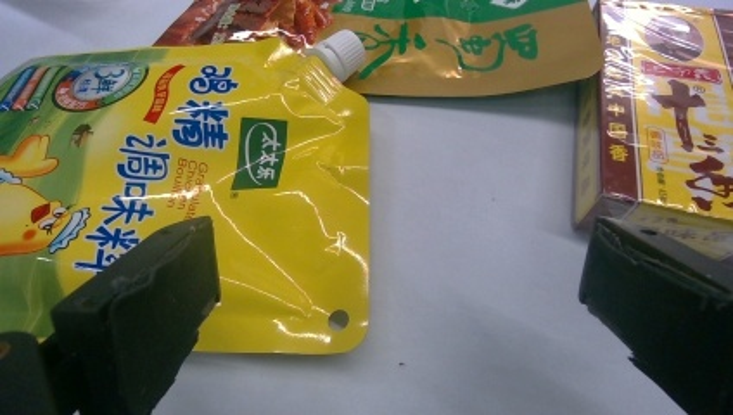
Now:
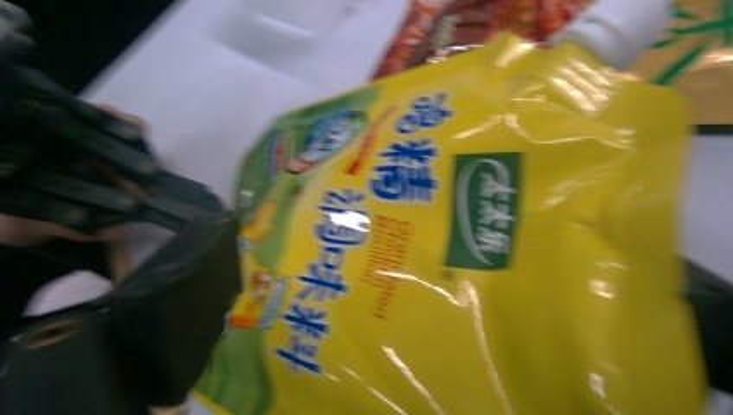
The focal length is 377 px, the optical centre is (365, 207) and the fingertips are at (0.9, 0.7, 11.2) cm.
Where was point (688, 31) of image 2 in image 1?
[382, 43]
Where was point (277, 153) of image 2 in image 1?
[39, 87]
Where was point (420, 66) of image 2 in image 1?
[208, 44]
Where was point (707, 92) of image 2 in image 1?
[391, 76]
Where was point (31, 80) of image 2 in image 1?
out of view
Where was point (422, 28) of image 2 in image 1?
[209, 10]
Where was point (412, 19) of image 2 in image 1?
[202, 3]
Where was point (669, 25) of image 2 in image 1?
[373, 37]
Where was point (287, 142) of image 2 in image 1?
[55, 80]
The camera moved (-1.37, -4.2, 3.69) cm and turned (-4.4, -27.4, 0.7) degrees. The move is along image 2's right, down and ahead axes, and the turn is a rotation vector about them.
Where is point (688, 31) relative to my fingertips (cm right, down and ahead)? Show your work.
Match in image 1: (382, 43)
Lens distortion: small
Without the rotation = (382, 43) rotated by (4.4, 27.4, -0.7) degrees = (585, -24)
Disparity in x = 585 - 688 = -103 px
Pixels from centre = 585 - 365 = 220 px
Depth = (focal length × move right - pixels from centre × move ahead) / disparity = (377 × (-1.37) - 220 × 3.69) / (-103) = (-516.49 - 811.8) / (-103) = -1328.29 / (-103) = 12.9 cm
Right of the camera = (x - centre x) × depth / focal length = (688 - 365) × 12.9 / 377 = 11.1 cm
Down from the camera = (y - centre y) × depth / focal length = (31 - 207) × 12.9 / 377 = -6.0 cm
Offset = (right, down, depth) - fingertips = (11.1, -6.0, 12.9) - (0.9, 0.7, 11.2) = (10.2, -6.7, 1.7) cm
Between the fingers? no
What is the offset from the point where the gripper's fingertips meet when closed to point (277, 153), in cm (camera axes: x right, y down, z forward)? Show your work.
Match in image 1: (39, 87)
Lens distortion: small
Without the rotation = (39, 87) rotated by (4.4, 27.4, -0.7) degrees = (270, 88)
Disparity in y = 88 - 153 = -65 px
Pixels from centre = 88 - 207 = -119 px
Depth = (focal length × move down - pixels from centre × move ahead) / disparity = (377 × (-4.2) - (-119) × 3.69) / (-65) = (-1583.4 - (-439.11)) / (-65) = -1144.29 / (-65) = 17.6 cm
Right of the camera = (x - centre x) × depth / focal length = (277 - 365) × 17.6 / 377 = -4.1 cm
Down from the camera = (y - centre y) × depth / focal length = (153 - 207) × 17.6 / 377 = -2.5 cm
Offset = (right, down, depth) - fingertips = (-4.1, -2.5, 17.6) - (0.9, 0.7, 11.2) = (-5.0, -3.2, 6.4) cm
Between the fingers? no
